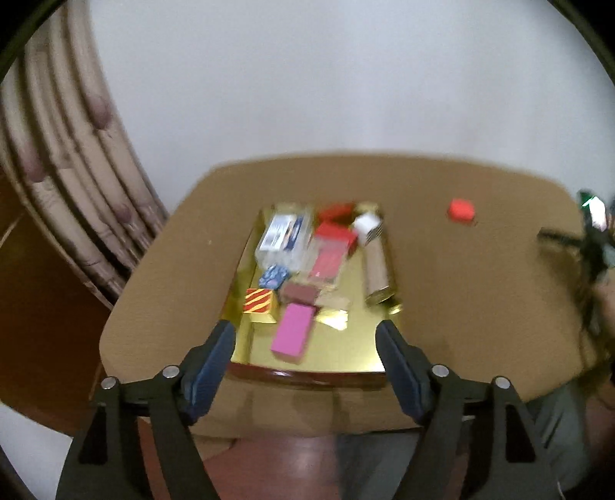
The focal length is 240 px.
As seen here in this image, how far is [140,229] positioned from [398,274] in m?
0.83

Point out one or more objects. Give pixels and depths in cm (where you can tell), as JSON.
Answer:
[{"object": "clear plastic box", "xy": [285, 234]}, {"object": "pink block", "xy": [293, 333], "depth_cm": 23.5}, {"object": "gold tray", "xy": [361, 358], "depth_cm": 22.7}, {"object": "white cube", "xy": [367, 226], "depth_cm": 31.4}, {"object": "long tan box", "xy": [378, 277], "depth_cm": 25.7}, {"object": "red-and-yellow striped box", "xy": [261, 302], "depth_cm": 24.4}]

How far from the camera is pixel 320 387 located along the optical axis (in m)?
0.20

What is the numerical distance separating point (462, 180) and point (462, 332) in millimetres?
396

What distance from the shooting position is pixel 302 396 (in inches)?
8.00

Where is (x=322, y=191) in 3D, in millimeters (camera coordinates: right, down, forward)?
(32, -139, 459)

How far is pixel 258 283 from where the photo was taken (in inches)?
10.89

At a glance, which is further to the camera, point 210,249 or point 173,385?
point 210,249

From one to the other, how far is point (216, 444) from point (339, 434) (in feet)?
0.41

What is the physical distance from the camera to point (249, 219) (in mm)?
418

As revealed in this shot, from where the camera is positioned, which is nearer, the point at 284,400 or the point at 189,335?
the point at 284,400

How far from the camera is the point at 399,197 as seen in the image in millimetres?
415

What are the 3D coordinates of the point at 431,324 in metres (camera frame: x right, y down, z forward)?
(0.142, 0.072, 0.236)

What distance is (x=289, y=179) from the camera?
20.20 inches

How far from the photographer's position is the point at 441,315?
0.24m

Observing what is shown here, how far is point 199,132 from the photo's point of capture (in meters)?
0.57

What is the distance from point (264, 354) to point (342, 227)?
0.20 m

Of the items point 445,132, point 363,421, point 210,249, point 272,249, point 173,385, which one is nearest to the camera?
point 173,385
